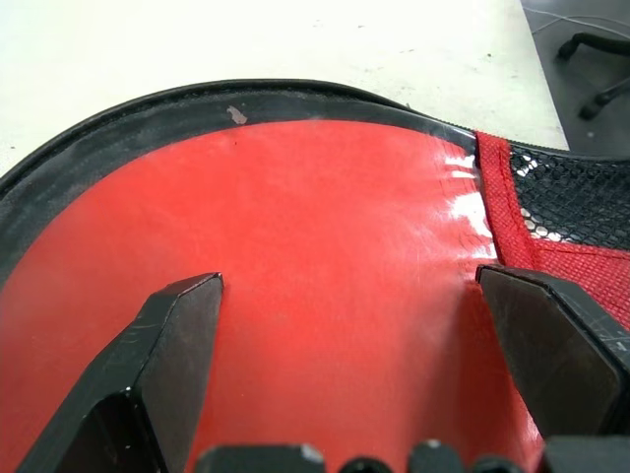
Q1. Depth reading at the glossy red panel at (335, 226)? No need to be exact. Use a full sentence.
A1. The estimated depth of the glossy red panel at (335, 226) from the camera is 116 millimeters.

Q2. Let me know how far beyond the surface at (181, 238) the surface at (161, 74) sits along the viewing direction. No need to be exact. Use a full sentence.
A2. The depth of the surface at (161, 74) exceeds that of the surface at (181, 238) by 41 millimeters.

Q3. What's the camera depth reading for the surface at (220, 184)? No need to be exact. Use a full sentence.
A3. From the viewpoint of this photo, the surface at (220, 184) is 119 millimeters away.

